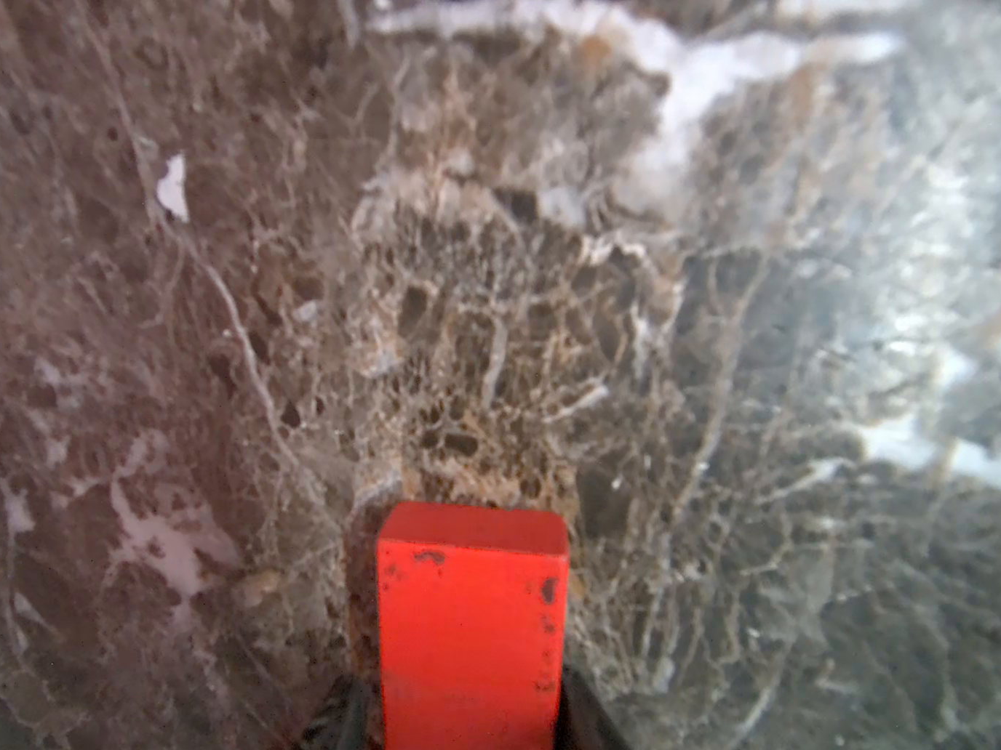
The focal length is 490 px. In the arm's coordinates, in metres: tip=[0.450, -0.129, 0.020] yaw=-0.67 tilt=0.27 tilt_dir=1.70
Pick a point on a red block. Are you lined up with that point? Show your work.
Red block: pixel (472, 663)
Going straight down, the gripper lands at: (456, 699)
Error right in the picture ≈ 0.005 m
Error up in the picture ≈ 0.018 m
Picture right, in the arm's axes = (cos(yaw), sin(yaw)) = (cos(-0.67), sin(-0.67)) = (0.784, -0.621)
Picture up, in the arm's axes = (-sin(yaw), cos(yaw)) = (0.621, 0.784)
Move = error right × picture right + error up × picture up = 0.005 × (0.784, -0.621) + 0.018 × (0.621, 0.784) = (0.015, 0.011) m
Goal = tip + move = (0.450, -0.129) + (0.015, 0.011) = (0.465, -0.118) m
Length of the move = √(0.015² + 0.011²) = 0.019 m
Lined up (within 0.02 m)? 0.019 < 0.02, so yes
